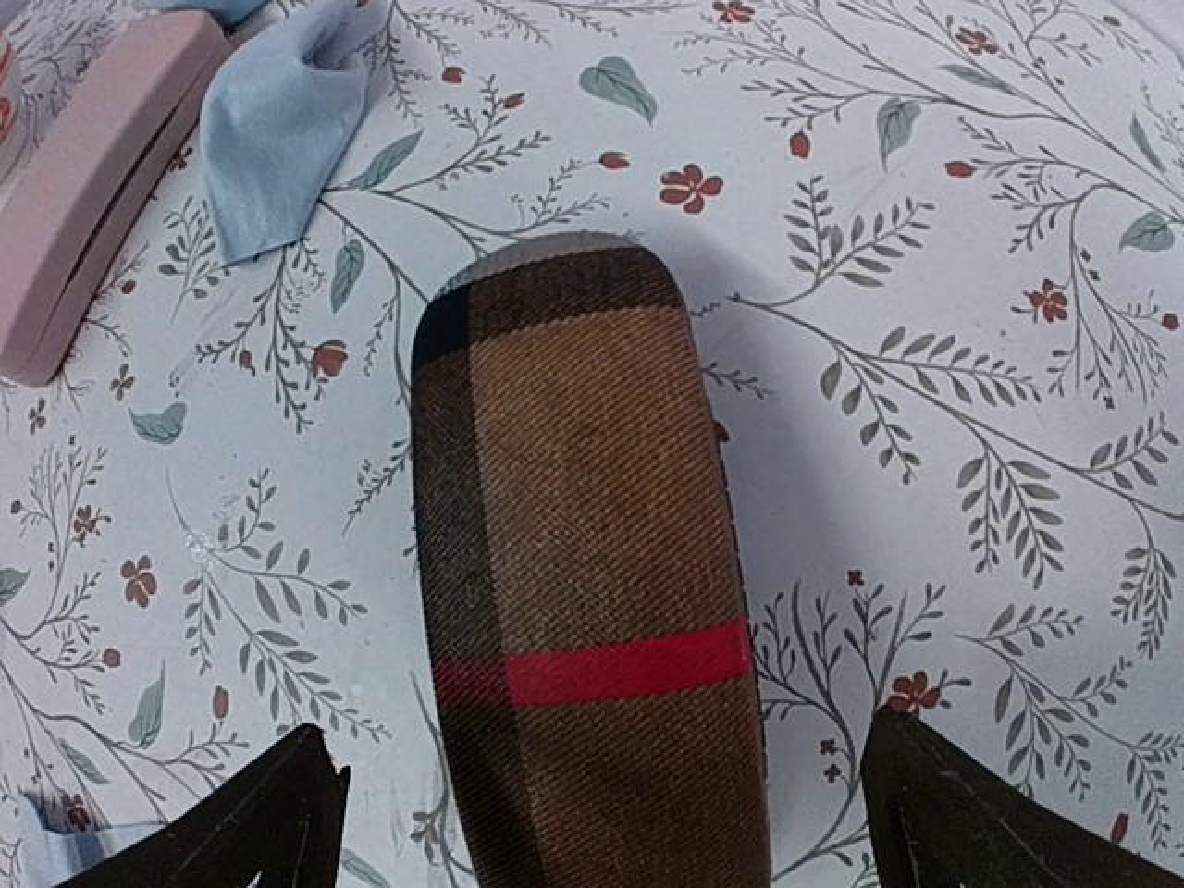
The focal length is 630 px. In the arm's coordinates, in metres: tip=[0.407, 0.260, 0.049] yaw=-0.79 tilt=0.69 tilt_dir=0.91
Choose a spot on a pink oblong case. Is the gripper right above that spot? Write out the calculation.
Pink oblong case: pixel (84, 185)
Going straight down, the gripper lands at: (606, 756)
Gap right in the picture: about -0.183 m
Gap up in the picture: about 0.159 m
Picture right, in the arm's axes = (cos(yaw), sin(yaw)) = (cos(-0.79), sin(-0.79)) = (0.704, -0.710)
Picture up, in the arm's axes = (-sin(yaw), cos(yaw)) = (0.710, 0.704)
Move = gap right * picture right + gap up * picture up = -0.183 * (0.704, -0.710) + 0.159 * (0.710, 0.704) = (-0.016, 0.242) m
New position = tip + move = (0.407, 0.260) + (-0.016, 0.242) = (0.391, 0.502) m
Distance to move = sqrt((-0.016)^2 + 0.242^2) = 0.243 m
Lined up (within 0.02 m)? 0.243 >= 0.02, so no
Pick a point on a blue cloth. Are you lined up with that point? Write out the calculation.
Blue cloth: pixel (285, 102)
Going straight down, the gripper lands at: (606, 756)
Gap right in the picture: about -0.096 m
Gap up in the picture: about 0.169 m
Picture right, in the arm's axes = (cos(yaw), sin(yaw)) = (cos(-0.79), sin(-0.79)) = (0.704, -0.710)
Picture up, in the arm's axes = (-sin(yaw), cos(yaw)) = (0.710, 0.704)
Move = gap right * picture right + gap up * picture up = -0.096 * (0.704, -0.710) + 0.169 * (0.710, 0.704) = (0.052, 0.187) m
New position = tip + move = (0.407, 0.260) + (0.052, 0.187) = (0.459, 0.447) m
Distance to move = sqrt(0.052^2 + 0.187^2) = 0.194 m
Lined up (within 0.02 m)? 0.194 >= 0.02, so no
